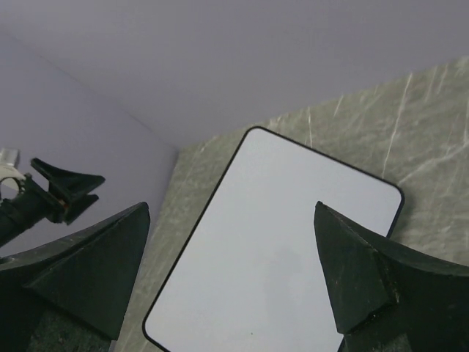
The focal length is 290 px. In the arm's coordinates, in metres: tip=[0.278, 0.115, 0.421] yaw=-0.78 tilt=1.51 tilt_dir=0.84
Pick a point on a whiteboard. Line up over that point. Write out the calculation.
Whiteboard: pixel (241, 279)
Spot straight below the gripper: (420, 318)
Offset right in the image ≈ -0.233 m
Offset up in the image ≈ 0.068 m
Image right, in the arm's axes = (cos(yaw), sin(yaw)) = (cos(-0.78), sin(-0.78)) = (0.711, -0.703)
Image up, in the arm's axes = (-sin(yaw), cos(yaw)) = (0.703, 0.711)
Move = offset right × image right + offset up × image up = -0.233 × (0.711, -0.703) + 0.068 × (0.703, 0.711) = (-0.118, 0.212) m
Target = tip + move = (0.278, 0.115) + (-0.118, 0.212) = (0.160, 0.327) m
Length of the move = √((-0.118)² + 0.212²) = 0.243 m
Lined up to begin with (within 0.02 m)? 0.243 ≥ 0.02, so no
